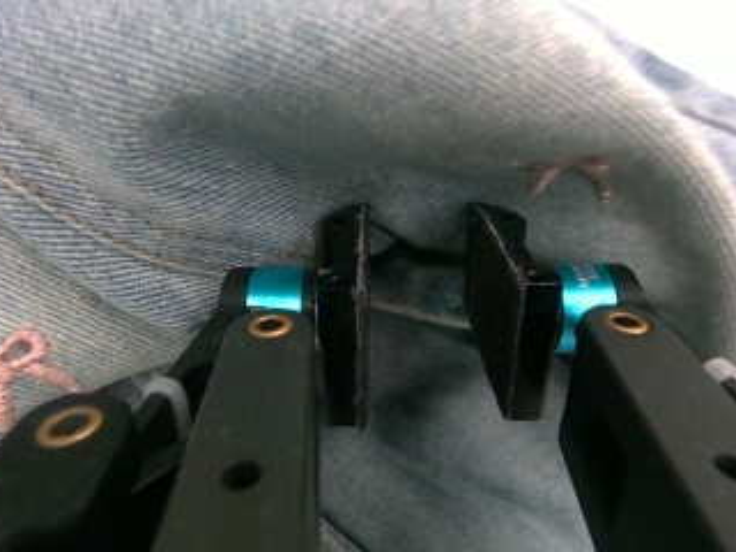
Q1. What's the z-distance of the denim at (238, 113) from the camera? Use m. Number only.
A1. 0.096

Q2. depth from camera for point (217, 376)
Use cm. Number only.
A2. 6.6

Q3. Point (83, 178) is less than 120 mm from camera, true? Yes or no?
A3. Yes.

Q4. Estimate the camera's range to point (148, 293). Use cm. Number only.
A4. 10.1

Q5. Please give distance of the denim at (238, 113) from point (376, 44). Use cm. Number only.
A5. 2.9

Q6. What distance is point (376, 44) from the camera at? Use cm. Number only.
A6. 8.7

